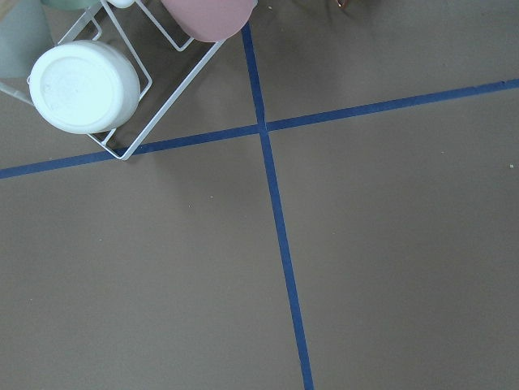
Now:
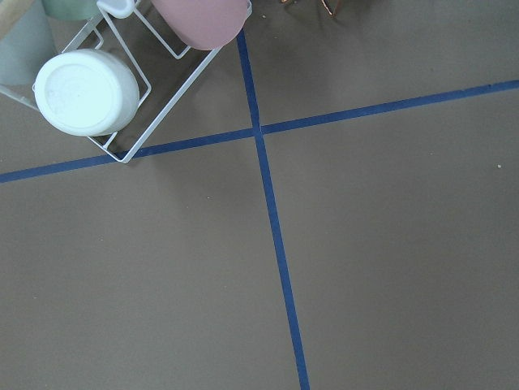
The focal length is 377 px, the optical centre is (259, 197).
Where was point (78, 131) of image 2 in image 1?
[76, 129]
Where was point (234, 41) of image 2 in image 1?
[239, 33]
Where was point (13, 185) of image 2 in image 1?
[8, 182]
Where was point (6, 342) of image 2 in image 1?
[2, 344]
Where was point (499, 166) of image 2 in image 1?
[512, 166]
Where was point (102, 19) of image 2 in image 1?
[101, 8]
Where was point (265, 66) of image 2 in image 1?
[271, 59]
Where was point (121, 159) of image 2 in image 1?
[120, 156]
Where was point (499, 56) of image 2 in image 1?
[513, 51]
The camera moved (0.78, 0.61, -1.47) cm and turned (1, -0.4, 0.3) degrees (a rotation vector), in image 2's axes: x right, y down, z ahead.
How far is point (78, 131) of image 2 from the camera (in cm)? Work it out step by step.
In image 1: (76, 129)
Lens distortion: small
Without the rotation = (76, 129) rotated by (-1, 0.4, -0.3) degrees = (79, 137)
Shift in y = 137 - 131 = 6 px, too small to triangulate
Depth by eye ≈ 27.1 cm
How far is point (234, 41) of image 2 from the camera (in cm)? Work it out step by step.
In image 1: (239, 33)
Lens distortion: small
Without the rotation = (239, 33) rotated by (-1, 0.4, -0.3) degrees = (241, 41)
Shift in x = 241 - 234 = 7 px, too small to triangulate
Depth by eye ≈ 42.7 cm
